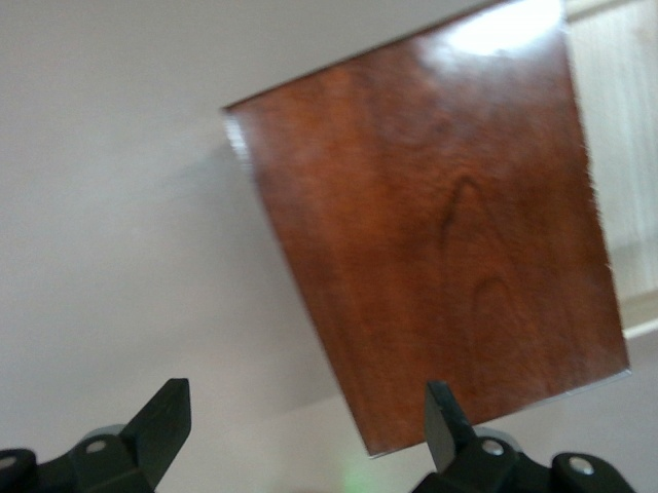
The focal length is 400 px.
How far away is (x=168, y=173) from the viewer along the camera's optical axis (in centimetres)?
52.0

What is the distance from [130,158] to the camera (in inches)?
20.25

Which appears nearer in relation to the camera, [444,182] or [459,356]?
[444,182]

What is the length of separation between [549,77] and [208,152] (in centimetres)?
39.0

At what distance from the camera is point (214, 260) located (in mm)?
552

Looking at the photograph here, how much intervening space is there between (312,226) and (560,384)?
0.275 m

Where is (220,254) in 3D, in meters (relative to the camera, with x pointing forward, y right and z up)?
(0.550, -0.154, -0.005)

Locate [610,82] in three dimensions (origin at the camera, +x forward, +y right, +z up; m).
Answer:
(0.500, 0.352, 0.213)

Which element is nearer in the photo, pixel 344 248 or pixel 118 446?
pixel 118 446

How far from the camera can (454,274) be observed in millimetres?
337

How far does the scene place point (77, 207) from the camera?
530 millimetres

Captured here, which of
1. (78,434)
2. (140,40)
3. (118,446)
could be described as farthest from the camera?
(78,434)

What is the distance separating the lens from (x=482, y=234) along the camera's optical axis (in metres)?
0.328

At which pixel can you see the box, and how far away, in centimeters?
(442, 216), 32.3 centimeters

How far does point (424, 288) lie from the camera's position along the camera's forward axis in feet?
1.114

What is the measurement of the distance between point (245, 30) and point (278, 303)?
1.166 ft

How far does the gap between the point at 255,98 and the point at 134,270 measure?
1.197 ft

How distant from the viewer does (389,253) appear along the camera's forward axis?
0.331 metres
